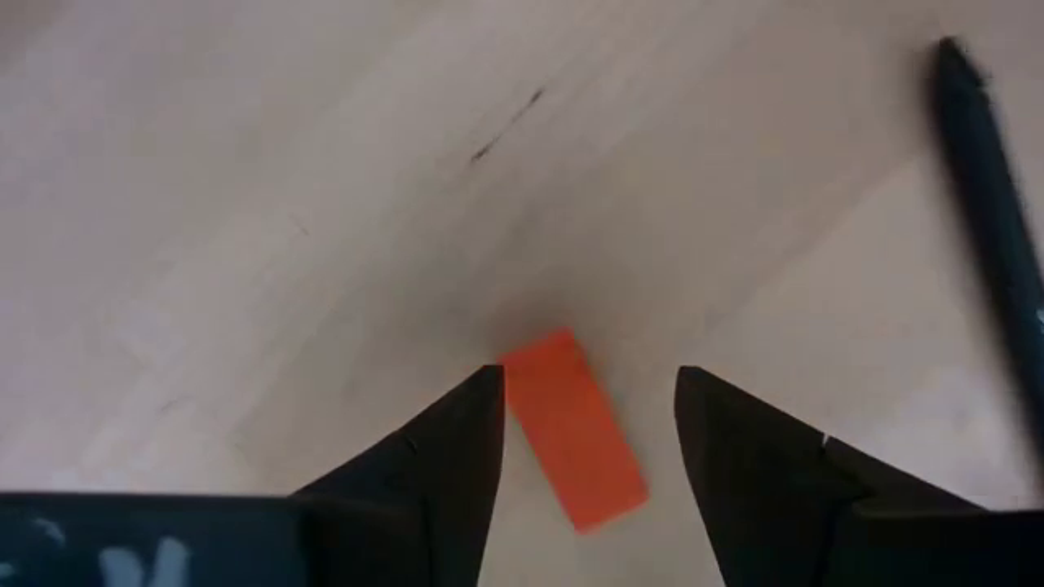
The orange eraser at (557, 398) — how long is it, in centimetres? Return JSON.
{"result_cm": 4.5}
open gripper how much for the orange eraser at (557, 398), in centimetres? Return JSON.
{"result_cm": 1.9}
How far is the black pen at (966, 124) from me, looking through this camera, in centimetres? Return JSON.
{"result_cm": 11.4}
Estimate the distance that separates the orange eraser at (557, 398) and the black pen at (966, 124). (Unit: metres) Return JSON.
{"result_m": 0.108}
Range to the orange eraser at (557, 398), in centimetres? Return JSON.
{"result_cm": 11.7}
